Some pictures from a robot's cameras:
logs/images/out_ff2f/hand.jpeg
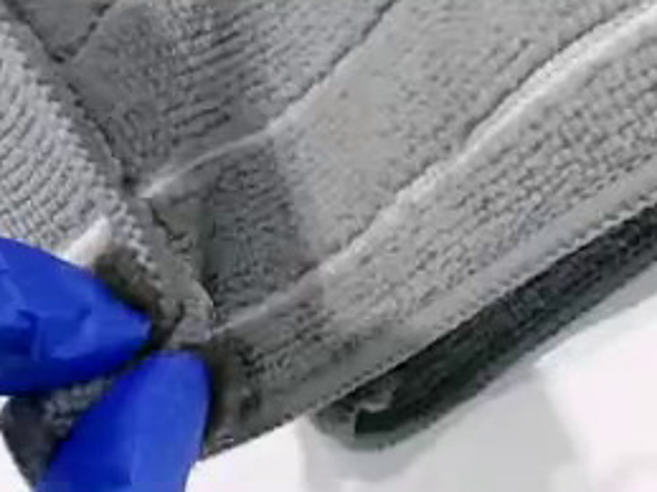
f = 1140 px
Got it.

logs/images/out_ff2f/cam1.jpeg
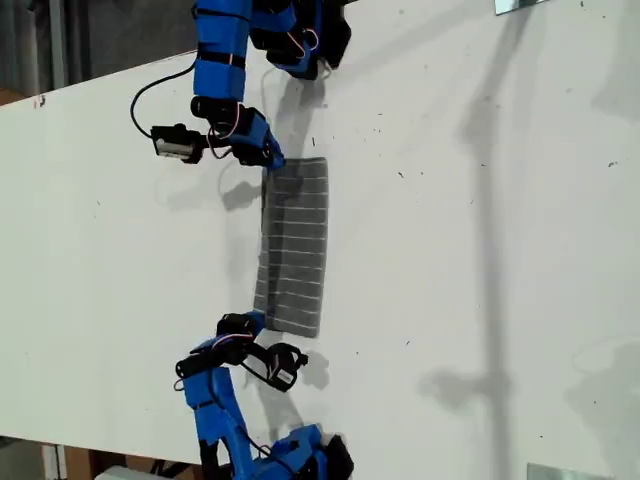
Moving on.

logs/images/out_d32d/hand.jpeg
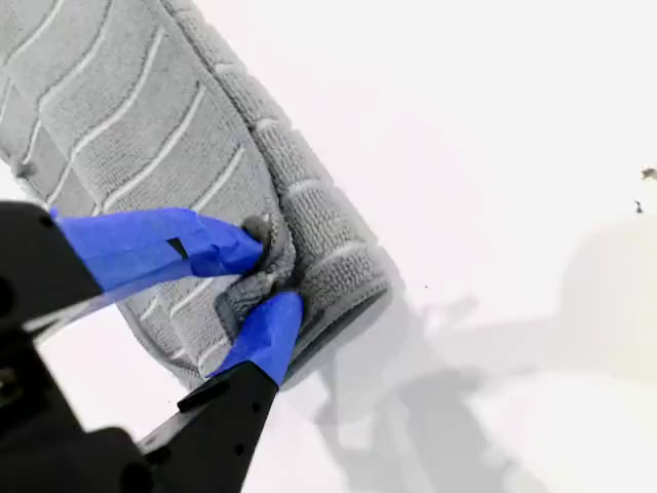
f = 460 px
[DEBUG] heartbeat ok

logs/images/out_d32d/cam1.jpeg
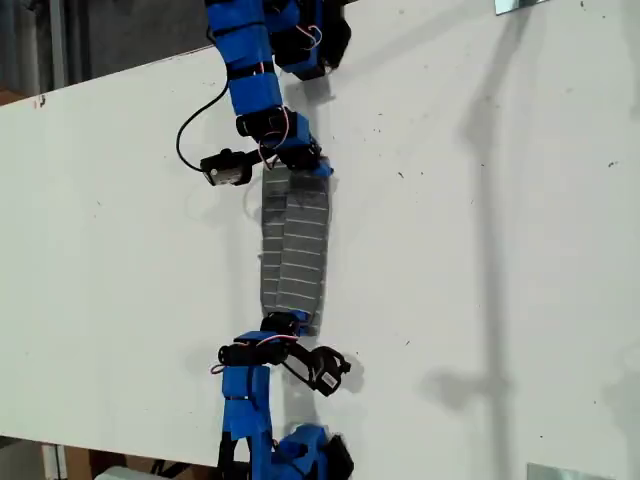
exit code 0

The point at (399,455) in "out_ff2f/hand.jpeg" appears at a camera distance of 192 mm.
